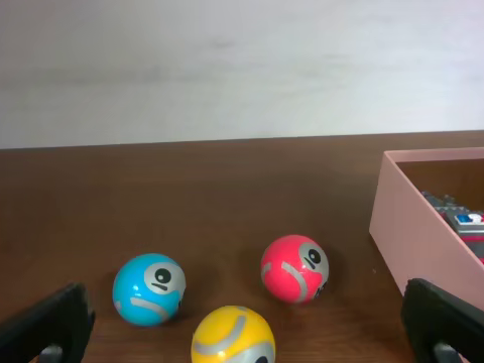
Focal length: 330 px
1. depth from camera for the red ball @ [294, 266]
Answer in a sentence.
The picture puts the red ball @ [294, 266] at a depth of 26.8 centimeters.
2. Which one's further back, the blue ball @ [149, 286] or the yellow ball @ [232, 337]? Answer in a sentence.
In this photo, of the blue ball @ [149, 286] and the yellow ball @ [232, 337], the more distant one is the blue ball.
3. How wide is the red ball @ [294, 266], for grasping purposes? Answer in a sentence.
Width-wise, the red ball @ [294, 266] comes in at 5.6 centimeters.
